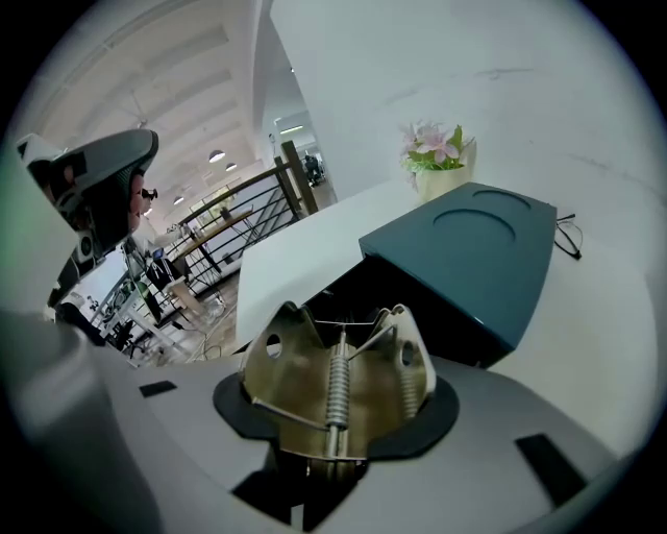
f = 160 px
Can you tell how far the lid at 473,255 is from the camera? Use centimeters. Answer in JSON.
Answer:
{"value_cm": 10.1}
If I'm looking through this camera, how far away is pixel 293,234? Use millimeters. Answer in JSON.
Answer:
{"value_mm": 435}
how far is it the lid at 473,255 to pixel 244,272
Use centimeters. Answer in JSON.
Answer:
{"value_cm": 42.1}
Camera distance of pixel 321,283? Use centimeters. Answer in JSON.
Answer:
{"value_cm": 25.2}
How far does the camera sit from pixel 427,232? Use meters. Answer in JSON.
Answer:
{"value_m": 0.139}
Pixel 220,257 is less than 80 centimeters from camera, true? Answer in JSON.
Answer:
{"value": false}
